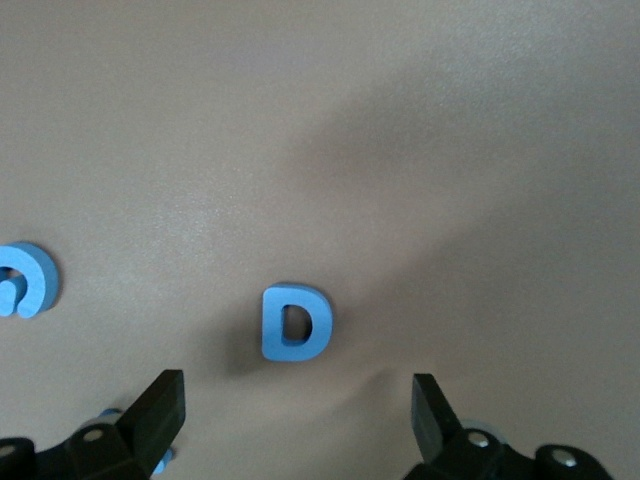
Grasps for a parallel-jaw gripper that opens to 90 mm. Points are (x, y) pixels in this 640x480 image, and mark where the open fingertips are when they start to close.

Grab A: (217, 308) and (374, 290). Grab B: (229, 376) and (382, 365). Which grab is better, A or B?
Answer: A

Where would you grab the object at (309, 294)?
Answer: [[238, 317], [356, 321]]

